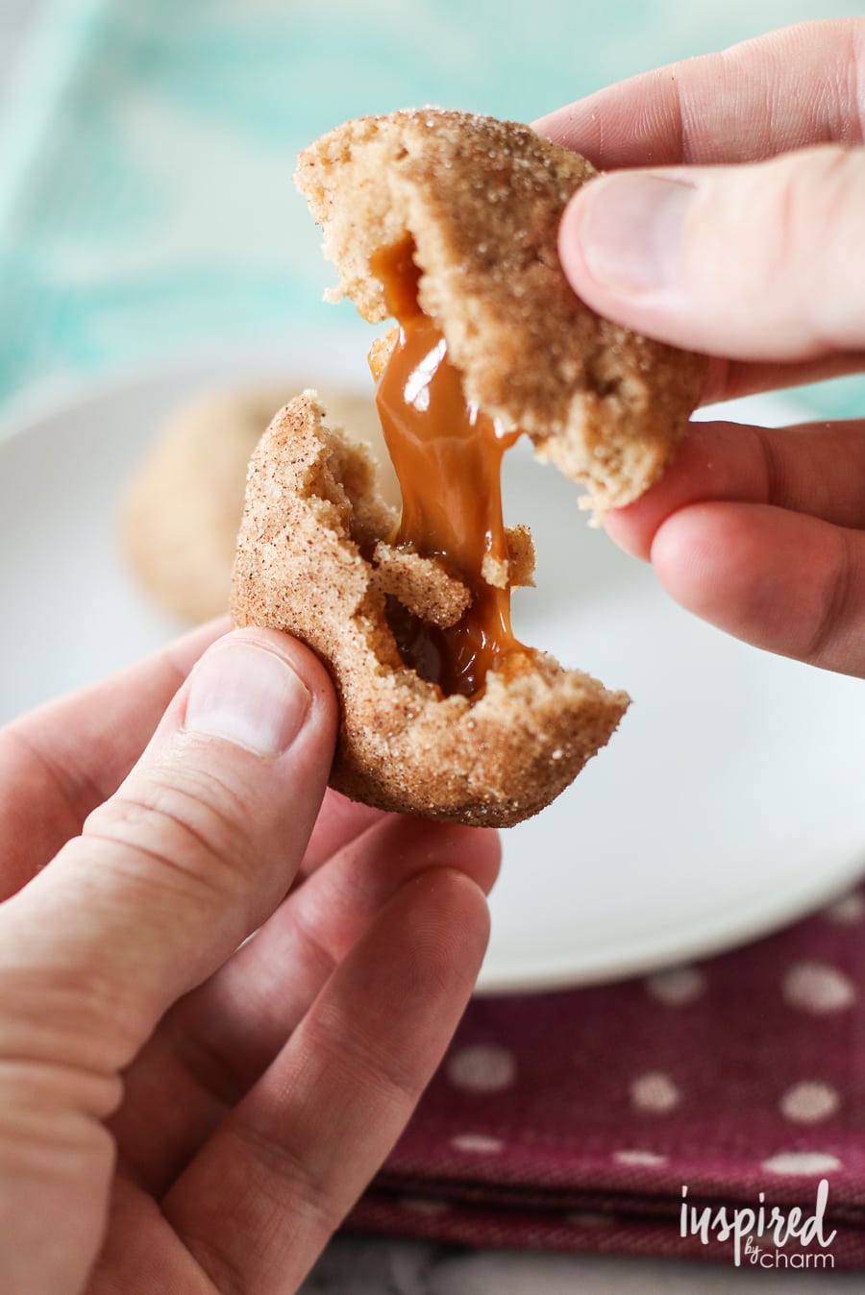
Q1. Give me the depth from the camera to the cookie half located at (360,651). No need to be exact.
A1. 0.21 m

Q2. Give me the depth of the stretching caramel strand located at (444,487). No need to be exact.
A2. 0.22 m

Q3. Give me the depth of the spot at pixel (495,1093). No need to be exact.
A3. 0.26 m

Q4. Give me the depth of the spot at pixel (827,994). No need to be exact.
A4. 0.27 m

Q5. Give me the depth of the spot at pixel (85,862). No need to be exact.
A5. 0.19 m

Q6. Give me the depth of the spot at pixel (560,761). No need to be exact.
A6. 0.20 m

